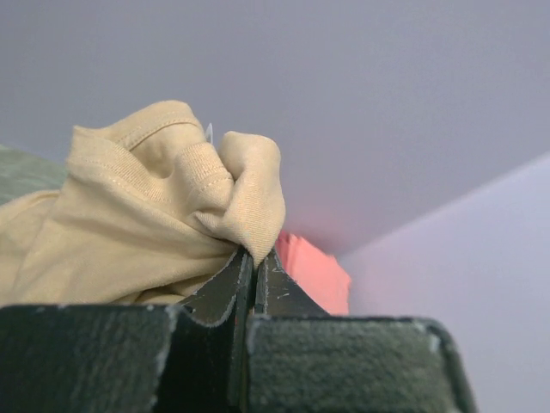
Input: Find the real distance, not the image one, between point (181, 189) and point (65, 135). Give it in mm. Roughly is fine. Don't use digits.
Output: five hundred ninety-three millimetres
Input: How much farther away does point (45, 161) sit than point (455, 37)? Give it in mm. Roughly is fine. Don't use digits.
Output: one hundred fifty-two millimetres
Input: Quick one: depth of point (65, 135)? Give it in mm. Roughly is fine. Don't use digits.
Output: six hundred eighteen millimetres
